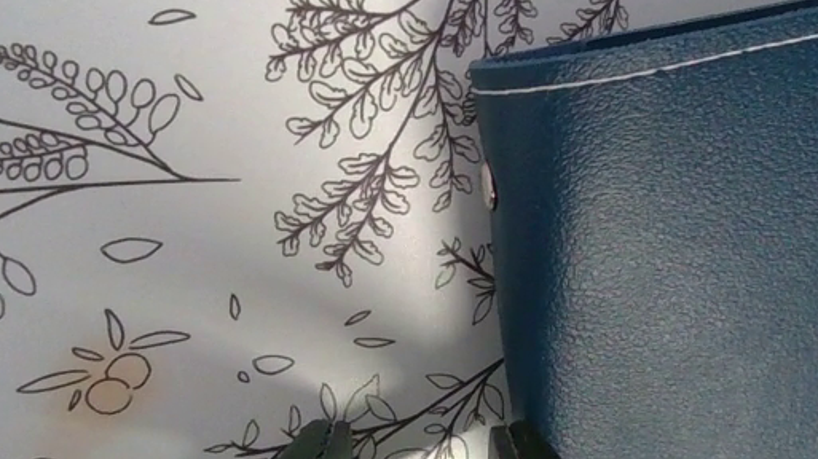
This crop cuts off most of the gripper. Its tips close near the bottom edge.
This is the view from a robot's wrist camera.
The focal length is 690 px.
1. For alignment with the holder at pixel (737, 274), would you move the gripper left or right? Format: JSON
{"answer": "right"}
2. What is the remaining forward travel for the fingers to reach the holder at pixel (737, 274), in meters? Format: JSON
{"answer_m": 0.009}
